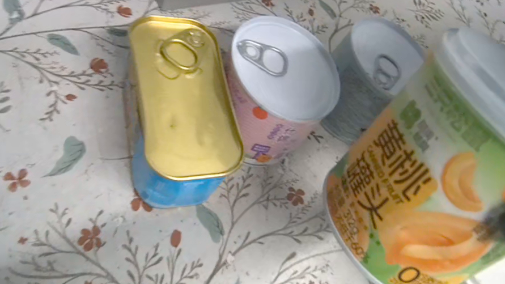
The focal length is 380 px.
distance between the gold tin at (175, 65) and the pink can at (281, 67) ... 2.6 in
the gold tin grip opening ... 2.1 in
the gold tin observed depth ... 8.7 in
